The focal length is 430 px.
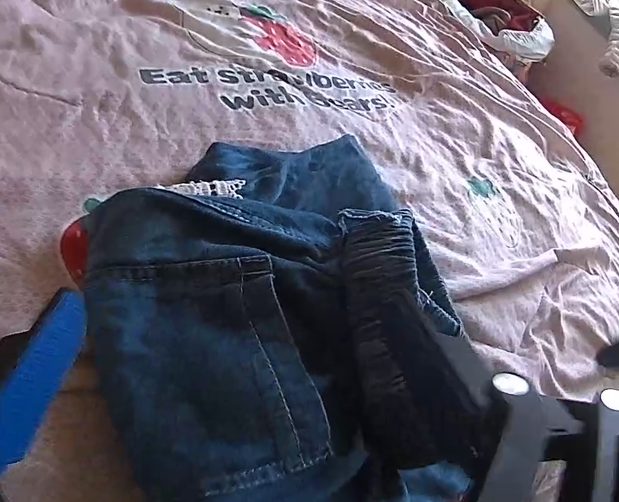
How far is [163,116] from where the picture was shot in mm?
266

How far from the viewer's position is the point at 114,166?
0.229m

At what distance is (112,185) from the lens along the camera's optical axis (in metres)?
0.222

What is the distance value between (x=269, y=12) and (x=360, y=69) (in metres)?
0.124

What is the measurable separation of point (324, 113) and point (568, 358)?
29.2cm

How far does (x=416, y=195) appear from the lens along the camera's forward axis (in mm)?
316

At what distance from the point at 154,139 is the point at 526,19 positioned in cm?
175.0

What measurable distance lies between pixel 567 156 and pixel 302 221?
49.4 centimetres

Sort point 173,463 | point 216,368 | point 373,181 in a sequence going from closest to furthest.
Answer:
point 173,463 → point 216,368 → point 373,181

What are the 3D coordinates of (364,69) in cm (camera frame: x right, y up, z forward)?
(6.5, 19.2, 42.5)

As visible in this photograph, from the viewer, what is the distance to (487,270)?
298 millimetres

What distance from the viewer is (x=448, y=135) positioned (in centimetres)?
40.7

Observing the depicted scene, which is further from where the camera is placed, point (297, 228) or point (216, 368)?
point (297, 228)

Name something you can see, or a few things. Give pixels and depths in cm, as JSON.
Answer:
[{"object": "blue denim pants", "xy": [258, 337], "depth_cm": 16.5}]

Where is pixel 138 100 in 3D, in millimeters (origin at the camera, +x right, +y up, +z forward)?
(-117, 103, 262)

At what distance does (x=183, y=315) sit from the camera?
16.5 centimetres

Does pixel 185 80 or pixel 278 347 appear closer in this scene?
pixel 278 347

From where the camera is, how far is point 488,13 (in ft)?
4.766
